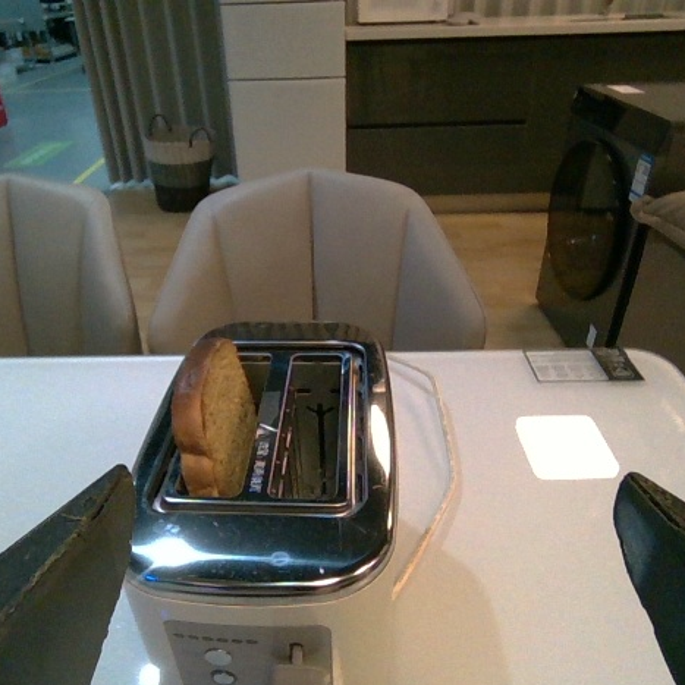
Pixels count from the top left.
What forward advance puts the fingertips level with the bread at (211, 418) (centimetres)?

19.6 centimetres.

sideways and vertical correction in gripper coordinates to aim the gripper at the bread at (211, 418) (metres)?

0.074 metres to the left, then 0.127 metres down.

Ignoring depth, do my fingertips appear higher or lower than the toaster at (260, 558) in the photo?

Higher.

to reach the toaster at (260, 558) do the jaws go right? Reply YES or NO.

NO.

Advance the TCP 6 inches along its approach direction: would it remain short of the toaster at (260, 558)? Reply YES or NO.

NO.

